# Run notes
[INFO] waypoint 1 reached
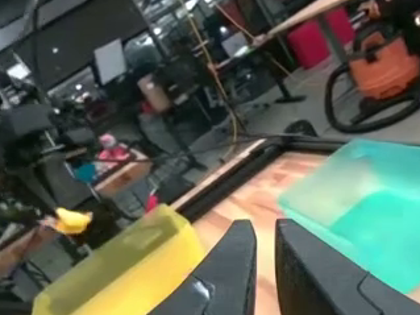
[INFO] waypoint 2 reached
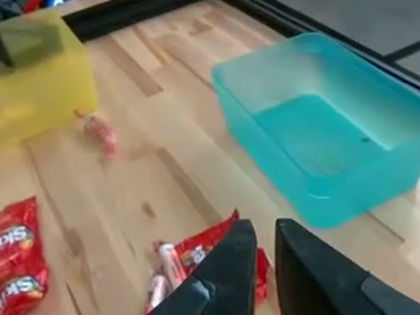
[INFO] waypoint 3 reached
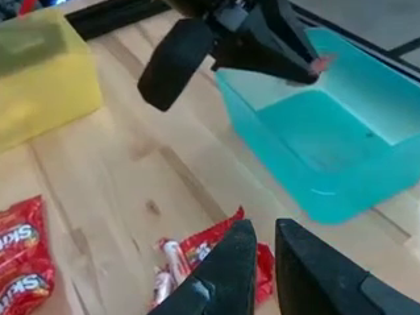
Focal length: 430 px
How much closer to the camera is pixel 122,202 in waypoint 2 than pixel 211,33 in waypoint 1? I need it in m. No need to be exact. 4.2
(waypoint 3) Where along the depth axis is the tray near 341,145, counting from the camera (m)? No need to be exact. 0.4
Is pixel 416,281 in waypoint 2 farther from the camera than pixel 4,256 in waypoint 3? no
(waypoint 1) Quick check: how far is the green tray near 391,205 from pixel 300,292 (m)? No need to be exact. 0.4
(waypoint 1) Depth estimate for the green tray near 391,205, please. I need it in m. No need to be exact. 0.5
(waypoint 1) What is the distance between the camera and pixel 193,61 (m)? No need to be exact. 4.4
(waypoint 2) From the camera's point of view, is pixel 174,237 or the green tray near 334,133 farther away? green tray near 334,133
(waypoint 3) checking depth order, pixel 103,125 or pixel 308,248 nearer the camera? pixel 308,248
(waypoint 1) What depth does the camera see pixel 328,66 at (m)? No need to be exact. 4.9
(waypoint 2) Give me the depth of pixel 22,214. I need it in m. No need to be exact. 0.4
